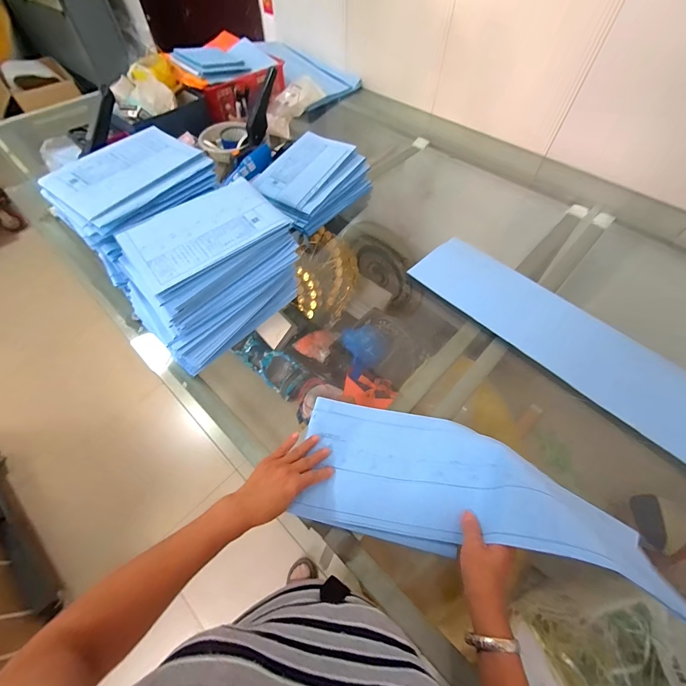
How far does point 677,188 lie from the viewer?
106.7 cm

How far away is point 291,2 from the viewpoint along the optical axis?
1.608 meters

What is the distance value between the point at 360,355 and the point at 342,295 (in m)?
0.481

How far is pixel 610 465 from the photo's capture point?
147.5 centimetres

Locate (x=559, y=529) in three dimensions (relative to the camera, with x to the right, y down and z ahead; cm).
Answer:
(28.3, 24.3, 43.3)

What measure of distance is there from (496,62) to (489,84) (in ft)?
0.203

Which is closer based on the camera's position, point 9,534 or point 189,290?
point 189,290

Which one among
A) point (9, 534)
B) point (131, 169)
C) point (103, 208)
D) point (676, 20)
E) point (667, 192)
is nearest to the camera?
point (103, 208)

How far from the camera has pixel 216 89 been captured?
118.3cm

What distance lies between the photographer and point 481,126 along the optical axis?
130.7 cm

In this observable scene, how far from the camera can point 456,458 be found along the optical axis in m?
0.566

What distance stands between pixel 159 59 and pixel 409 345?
1.415 m

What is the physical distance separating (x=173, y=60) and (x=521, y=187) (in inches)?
53.63

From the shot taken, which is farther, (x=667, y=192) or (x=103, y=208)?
(x=667, y=192)

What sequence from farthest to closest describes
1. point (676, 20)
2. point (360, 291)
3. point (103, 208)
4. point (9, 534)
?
1. point (360, 291)
2. point (9, 534)
3. point (676, 20)
4. point (103, 208)

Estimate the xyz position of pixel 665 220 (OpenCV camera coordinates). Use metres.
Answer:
(1.115, -0.422, 1.146)

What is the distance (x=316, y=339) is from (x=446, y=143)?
1.046 meters

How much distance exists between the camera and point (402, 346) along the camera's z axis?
1510mm

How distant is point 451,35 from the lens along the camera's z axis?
1.175 metres

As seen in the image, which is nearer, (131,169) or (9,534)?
(131,169)

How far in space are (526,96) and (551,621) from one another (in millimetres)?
1584

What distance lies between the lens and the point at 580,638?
0.767 metres

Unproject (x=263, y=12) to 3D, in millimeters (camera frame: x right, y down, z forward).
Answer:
(-393, -1641, 1648)
